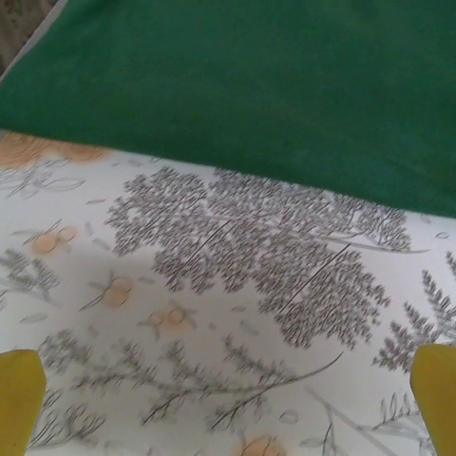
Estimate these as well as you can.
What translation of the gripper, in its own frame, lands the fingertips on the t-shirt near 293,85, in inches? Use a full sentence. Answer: Measured from the fingertips in the gripper's frame, the t-shirt near 293,85 lies 1.6 inches to the right, 2.1 inches up and 6.3 inches forward.
